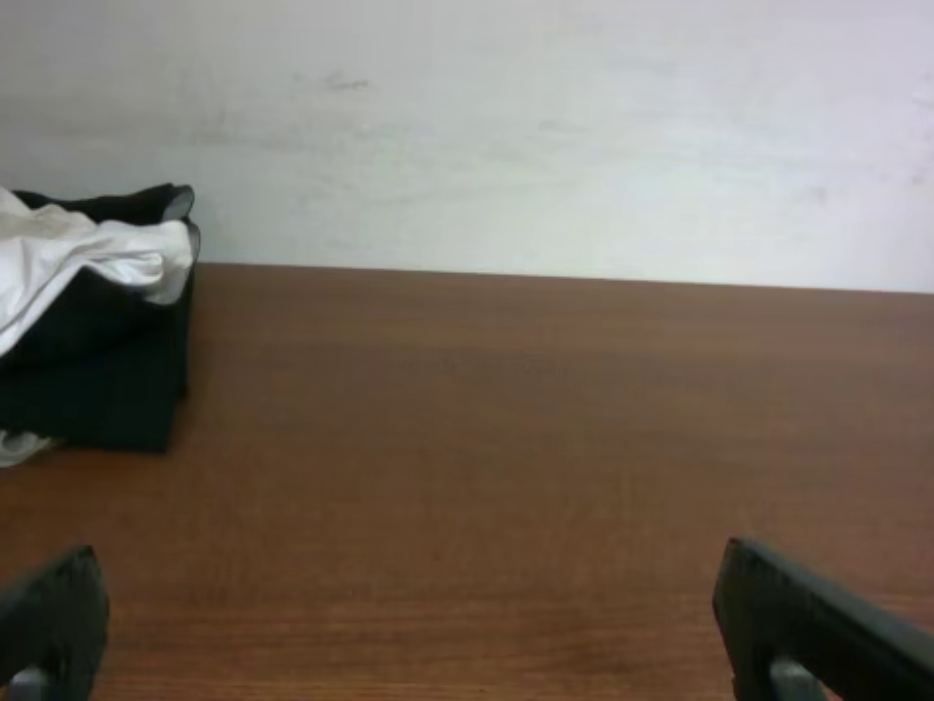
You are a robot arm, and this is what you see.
Estimate the left/right move needed to align the gripper with the dark garment at (88, 382). No need to be exact.
Left by 0.20 m.
Measured only along the gripper's pointing direction, how far away from the fingertips is the dark garment at (88, 382)? No need to be exact.
Around 0.26 m.
